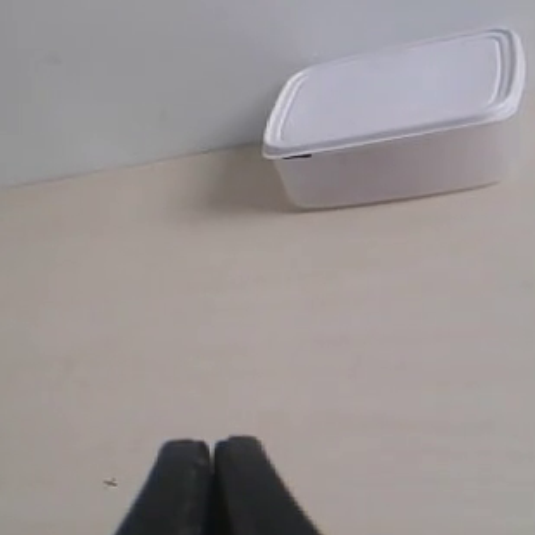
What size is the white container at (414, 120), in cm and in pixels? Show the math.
Physical span: about 18.1 cm
Edges: (264, 145), (518, 102)
Apparent span = sqrt((518 - 264)^2 + (145 - 102)^2) = 258 px
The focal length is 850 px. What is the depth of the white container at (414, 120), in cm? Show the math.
Distance from the camera = focal length * physical span / apparent span = 850 * 18.1 / 258 = 59.6 cm
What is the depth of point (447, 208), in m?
0.609
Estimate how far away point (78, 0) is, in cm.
73.8
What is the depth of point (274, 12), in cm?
70.0
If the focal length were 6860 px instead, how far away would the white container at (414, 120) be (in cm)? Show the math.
Distance from the camera = focal length * physical span / apparent span = 6860 * 18.1 / 258 = 481.3 cm
